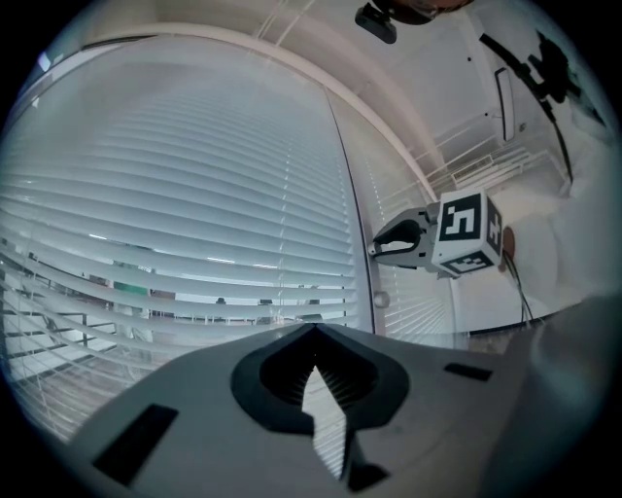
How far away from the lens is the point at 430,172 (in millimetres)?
2800

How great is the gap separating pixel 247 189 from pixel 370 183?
0.43m

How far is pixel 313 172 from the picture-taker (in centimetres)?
31.2

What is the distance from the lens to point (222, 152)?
0.20 m

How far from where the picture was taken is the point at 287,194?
251mm

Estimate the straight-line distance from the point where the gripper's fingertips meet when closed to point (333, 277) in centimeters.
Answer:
14.6

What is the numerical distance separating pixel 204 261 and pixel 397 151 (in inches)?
74.12

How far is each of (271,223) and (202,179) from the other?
0.407ft

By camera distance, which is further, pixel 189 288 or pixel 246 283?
pixel 246 283

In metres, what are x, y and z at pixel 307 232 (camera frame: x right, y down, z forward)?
(-0.008, -0.029, 0.251)

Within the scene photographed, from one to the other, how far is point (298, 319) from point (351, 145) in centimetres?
62.8

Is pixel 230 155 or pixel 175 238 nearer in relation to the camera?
pixel 175 238

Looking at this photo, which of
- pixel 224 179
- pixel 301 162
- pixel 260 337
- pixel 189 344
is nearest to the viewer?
pixel 260 337

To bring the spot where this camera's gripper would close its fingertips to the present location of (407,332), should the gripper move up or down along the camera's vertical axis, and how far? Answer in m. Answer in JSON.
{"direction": "down", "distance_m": 0.192}

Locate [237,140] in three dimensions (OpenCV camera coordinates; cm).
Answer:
(-14.1, -20.6, 22.1)

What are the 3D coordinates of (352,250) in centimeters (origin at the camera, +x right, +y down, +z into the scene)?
(8.4, 0.2, 30.1)

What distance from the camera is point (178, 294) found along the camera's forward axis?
12.2cm

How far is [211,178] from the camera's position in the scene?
0.592 feet

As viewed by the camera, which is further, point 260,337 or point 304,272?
point 304,272

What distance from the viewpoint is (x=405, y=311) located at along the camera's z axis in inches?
14.78

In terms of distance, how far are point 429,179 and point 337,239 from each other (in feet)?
13.99

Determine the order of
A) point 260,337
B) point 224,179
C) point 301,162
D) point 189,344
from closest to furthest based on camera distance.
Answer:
1. point 260,337
2. point 189,344
3. point 224,179
4. point 301,162

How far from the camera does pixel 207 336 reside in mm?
126

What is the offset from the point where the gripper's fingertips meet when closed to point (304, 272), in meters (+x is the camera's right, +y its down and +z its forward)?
(-0.020, -0.017, 0.114)

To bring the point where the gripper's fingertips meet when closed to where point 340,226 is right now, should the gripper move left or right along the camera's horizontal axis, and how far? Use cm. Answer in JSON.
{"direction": "right", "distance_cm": 5.2}

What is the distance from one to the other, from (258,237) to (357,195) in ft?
1.00

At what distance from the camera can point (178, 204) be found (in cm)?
14.6
